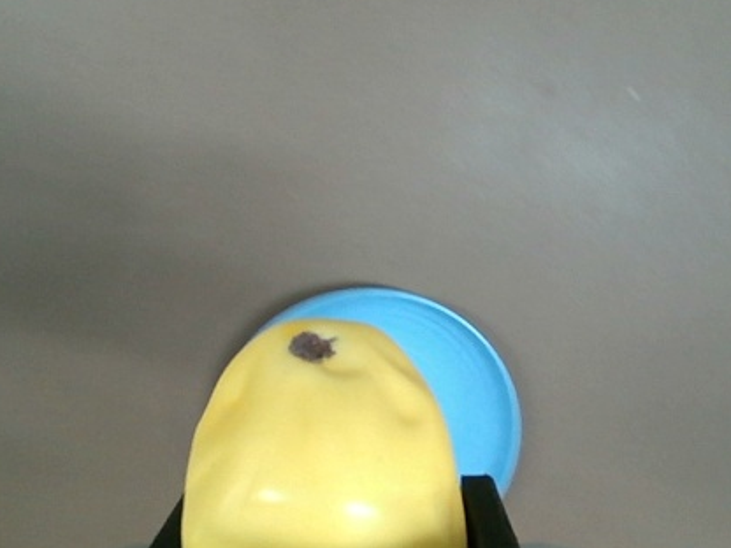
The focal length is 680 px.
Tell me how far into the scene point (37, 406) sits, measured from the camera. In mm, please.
It's about 466 mm away.
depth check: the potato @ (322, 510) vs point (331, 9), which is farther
Point (331, 9) lies farther out.
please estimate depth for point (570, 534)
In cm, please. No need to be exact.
Maybe 49 cm.
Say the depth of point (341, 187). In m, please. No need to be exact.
The camera is 0.44 m from point (341, 187).
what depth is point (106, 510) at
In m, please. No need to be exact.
Point (106, 510) sits about 0.48 m away.
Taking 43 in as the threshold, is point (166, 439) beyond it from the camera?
no
